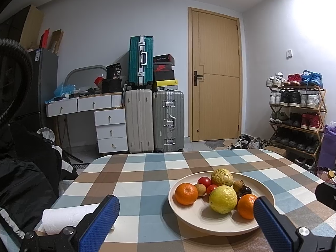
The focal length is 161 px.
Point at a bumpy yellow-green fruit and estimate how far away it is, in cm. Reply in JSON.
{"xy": [222, 177], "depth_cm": 36.0}
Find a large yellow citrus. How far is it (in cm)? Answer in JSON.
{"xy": [223, 199], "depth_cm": 27.3}
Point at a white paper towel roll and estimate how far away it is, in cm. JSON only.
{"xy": [70, 219], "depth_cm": 20.2}
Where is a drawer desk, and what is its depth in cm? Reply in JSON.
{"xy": [100, 122], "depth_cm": 166.3}
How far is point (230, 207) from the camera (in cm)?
27.1
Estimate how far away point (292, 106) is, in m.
1.54
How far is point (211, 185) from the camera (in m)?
0.35
